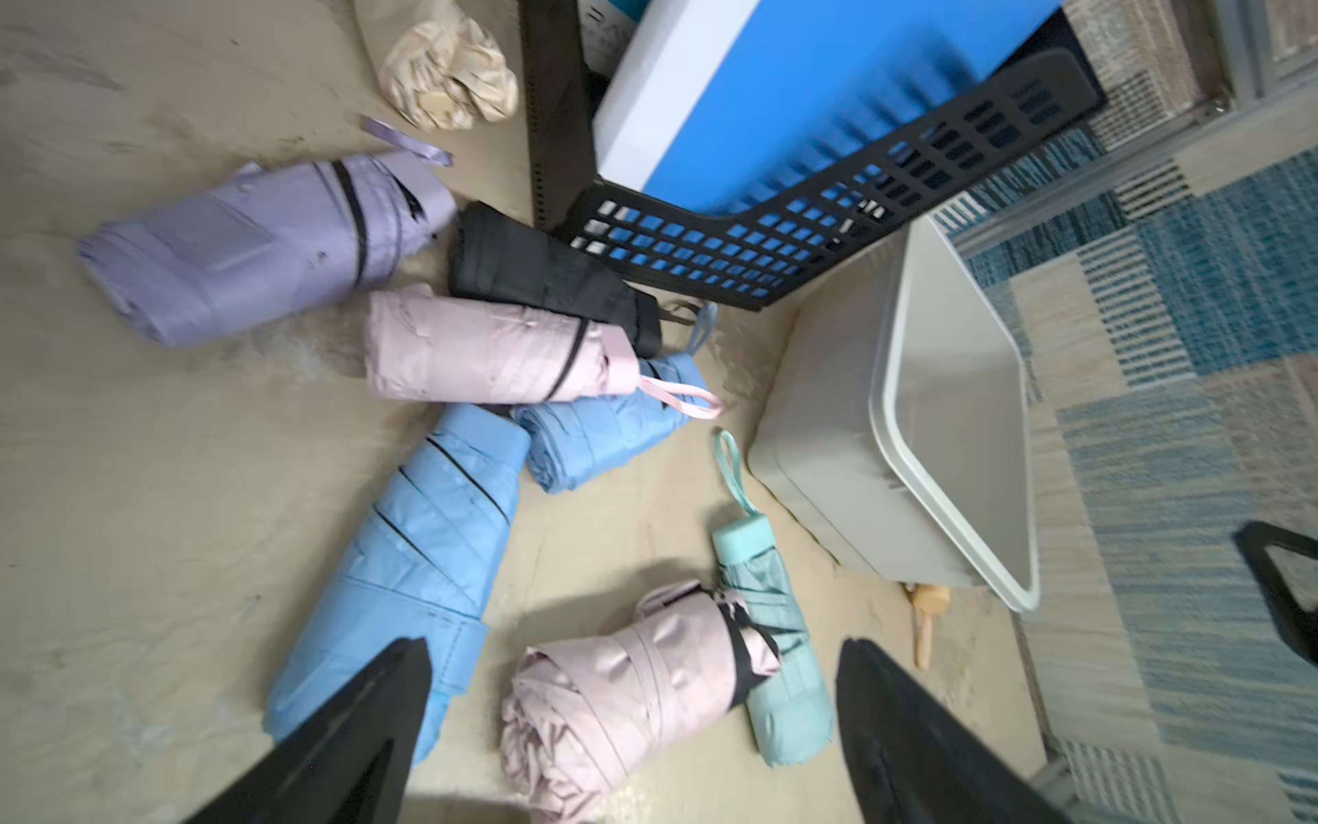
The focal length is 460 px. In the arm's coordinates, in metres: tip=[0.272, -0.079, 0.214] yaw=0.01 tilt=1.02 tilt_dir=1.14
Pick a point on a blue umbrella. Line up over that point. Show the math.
Blue umbrella: at (428, 543)
Where the gripper would land: (426, 633)
Gap right in the image ≈ -0.014 m
Gap up in the image ≈ 0.038 m
Image right, in the arm's axes = (cos(yaw), sin(yaw)) = (cos(0.01), sin(0.01)) = (1.000, 0.010)
Image up, in the arm's axes = (-sin(yaw), cos(yaw)) = (-0.010, 1.000)
Move = gap right * image right + gap up * image up = -0.014 * (1.000, 0.010) + 0.038 * (-0.010, 1.000) = (-0.014, 0.038) m
Goal = tip + move = (0.272, -0.079) + (-0.014, 0.038) = (0.258, -0.041) m
Length of the move = sqrt((-0.014)^2 + 0.038^2) = 0.040 m
Lined up to begin with (within 0.02 m)? 0.040 >= 0.02, so no
